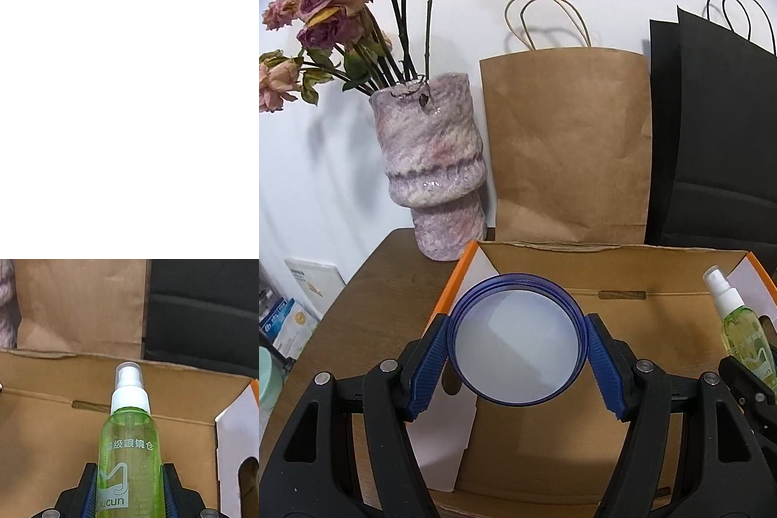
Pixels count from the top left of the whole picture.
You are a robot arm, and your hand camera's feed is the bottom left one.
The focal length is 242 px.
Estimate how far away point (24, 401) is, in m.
0.276
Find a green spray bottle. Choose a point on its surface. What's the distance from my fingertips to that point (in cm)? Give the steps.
Where the fingertips would meet: at (132, 472), depth ≈ 12.9 cm
Green spray bottle: at (130, 485), depth ≈ 9.3 cm
Ahead = object depth - fingertip depth = 9.3 - 12.9 = -3.6 cm
Right of the fingertips ≈ -0.1 cm
Down from the fingertips ≈ -0.4 cm
Straight-line distance = sqrt(ahead^2 + right^2 + down^2) = sqrt((-3.6)^2 + (-0.1)^2 + (-0.4)^2) = 3.6 cm
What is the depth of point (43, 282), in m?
0.278
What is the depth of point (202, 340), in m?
0.237
